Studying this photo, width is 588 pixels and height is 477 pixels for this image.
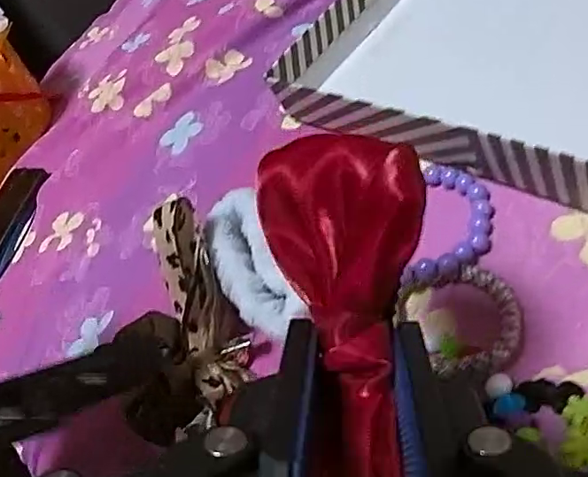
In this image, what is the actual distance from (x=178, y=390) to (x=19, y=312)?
0.246 metres

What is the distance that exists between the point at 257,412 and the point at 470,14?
30.9 cm

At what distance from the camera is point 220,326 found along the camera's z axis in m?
0.215

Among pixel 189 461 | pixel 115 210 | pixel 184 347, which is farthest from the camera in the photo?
pixel 115 210

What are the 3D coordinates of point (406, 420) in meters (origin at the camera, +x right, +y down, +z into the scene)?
(0.019, 0.033, 0.091)

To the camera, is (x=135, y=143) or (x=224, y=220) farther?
(x=135, y=143)

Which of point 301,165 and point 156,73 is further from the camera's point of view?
point 156,73

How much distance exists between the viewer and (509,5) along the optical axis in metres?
0.304

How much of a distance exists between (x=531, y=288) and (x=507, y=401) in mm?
53

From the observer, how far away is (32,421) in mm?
139

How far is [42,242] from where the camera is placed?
41.8 centimetres

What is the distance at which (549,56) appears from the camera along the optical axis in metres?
0.263

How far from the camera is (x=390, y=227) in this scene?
0.377 feet

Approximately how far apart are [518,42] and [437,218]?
12.7 centimetres

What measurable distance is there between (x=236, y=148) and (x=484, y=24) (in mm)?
179

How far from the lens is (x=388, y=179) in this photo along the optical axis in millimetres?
116

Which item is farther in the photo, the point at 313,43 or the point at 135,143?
the point at 135,143

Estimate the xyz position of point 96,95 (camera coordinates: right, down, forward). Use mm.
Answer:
(-215, -150, 542)

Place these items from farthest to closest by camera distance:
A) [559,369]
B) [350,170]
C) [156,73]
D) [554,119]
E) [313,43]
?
[156,73], [313,43], [554,119], [559,369], [350,170]

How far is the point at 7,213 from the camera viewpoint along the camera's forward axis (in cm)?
46.0

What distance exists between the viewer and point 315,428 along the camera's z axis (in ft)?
0.318

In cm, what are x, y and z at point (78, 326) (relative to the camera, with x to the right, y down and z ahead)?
(-14.1, 5.9, 33.1)

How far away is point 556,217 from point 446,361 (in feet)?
0.259
